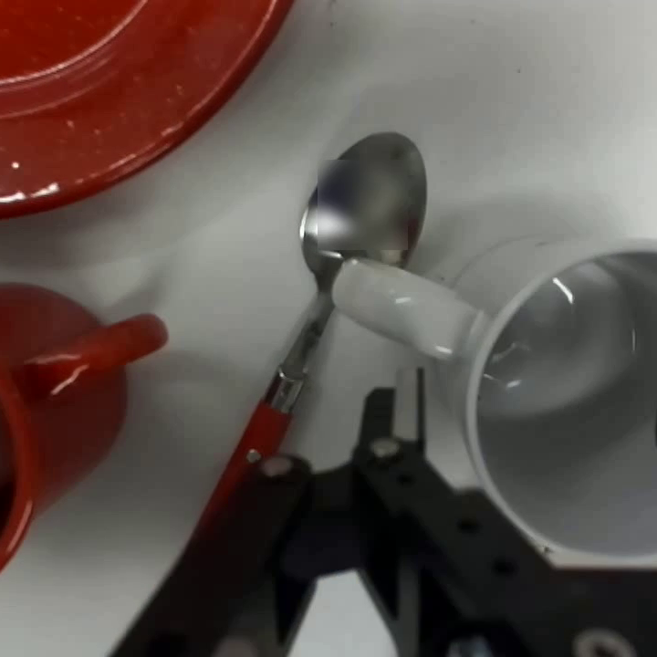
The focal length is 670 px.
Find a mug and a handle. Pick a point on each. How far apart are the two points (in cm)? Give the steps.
Mug: pixel (14, 331), depth ~ 19.2 cm
Handle: pixel (400, 304), depth ~ 17.7 cm
Difference in the image plane ~ 11.1 cm
Depth difference = 19.2 - 17.7 = 1.5 cm
Distance = sqrt(difference in the image plane**2 + depth difference**2) = sqrt(11.1**2 + 1.5**2) = 11.2 cm
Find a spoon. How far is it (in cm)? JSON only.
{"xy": [367, 202], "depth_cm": 22.6}
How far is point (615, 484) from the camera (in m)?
0.200
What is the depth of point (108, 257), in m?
0.245
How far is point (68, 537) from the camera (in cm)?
25.9
